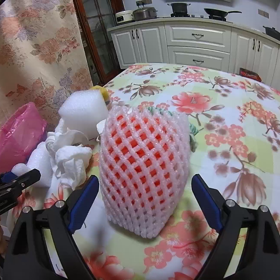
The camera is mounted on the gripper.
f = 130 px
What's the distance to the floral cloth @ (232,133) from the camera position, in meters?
0.164 meters
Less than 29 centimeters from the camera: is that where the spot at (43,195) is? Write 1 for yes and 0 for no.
1
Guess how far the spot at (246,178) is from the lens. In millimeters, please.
119 millimeters
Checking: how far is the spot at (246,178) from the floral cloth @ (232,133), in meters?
0.073 meters
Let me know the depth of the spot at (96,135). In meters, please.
0.209 meters
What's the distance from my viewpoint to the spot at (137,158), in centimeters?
9.2 centimeters
